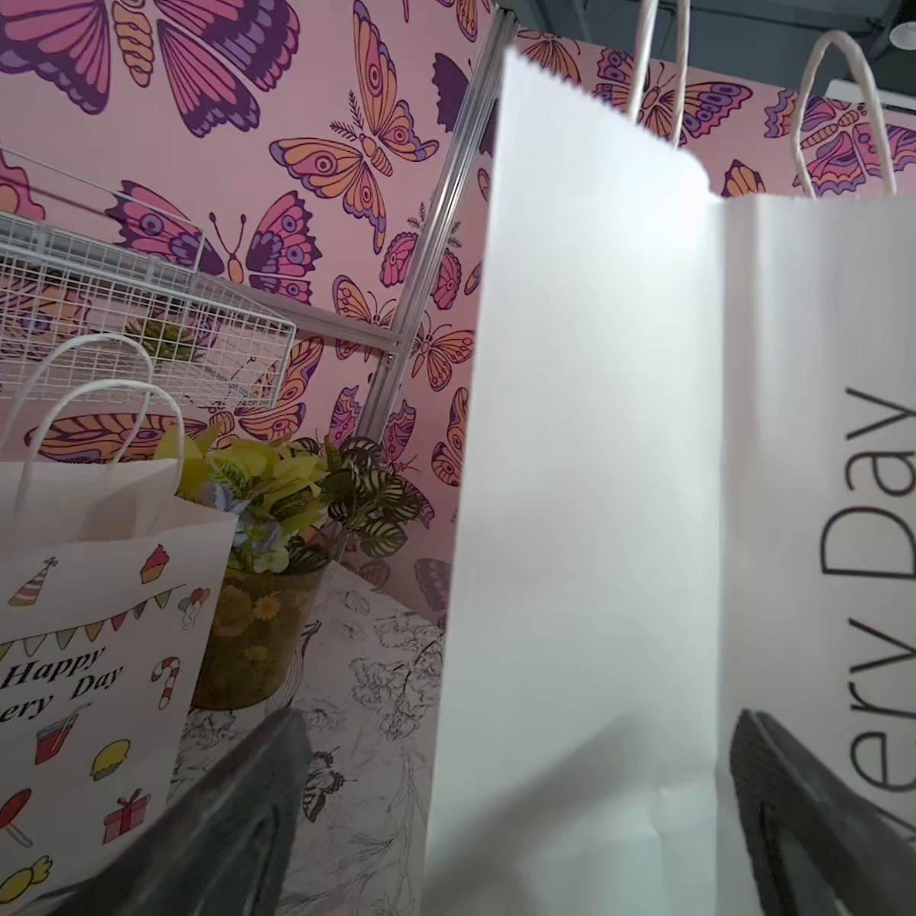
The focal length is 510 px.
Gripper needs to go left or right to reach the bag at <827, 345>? right
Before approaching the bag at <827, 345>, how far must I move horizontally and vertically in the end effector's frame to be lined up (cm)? 6.8 to the right, 5.5 up
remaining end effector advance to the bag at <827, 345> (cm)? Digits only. 5.1
